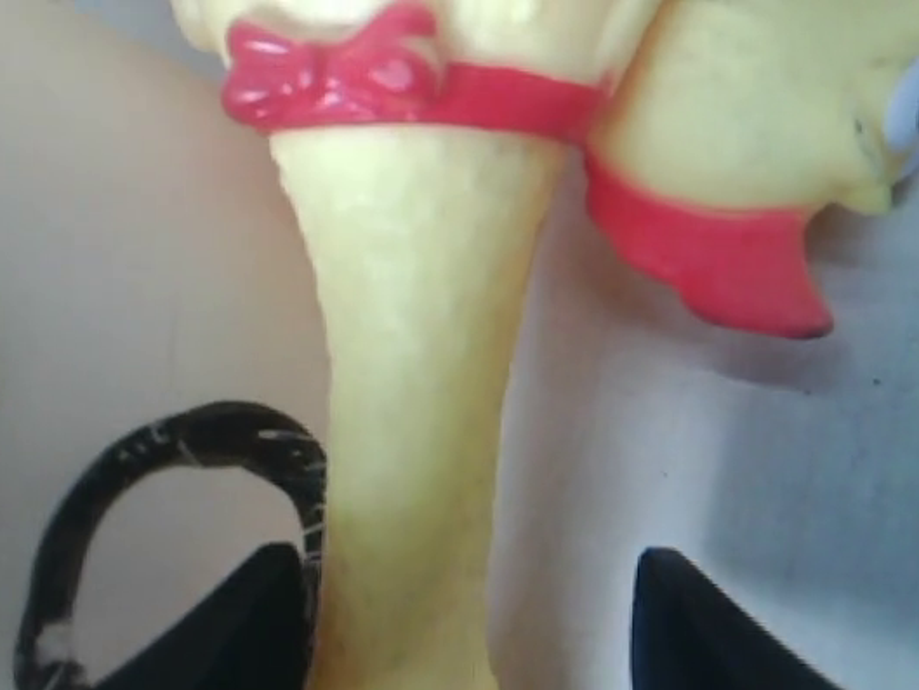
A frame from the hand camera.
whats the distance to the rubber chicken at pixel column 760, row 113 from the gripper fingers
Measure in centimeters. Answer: 7.7
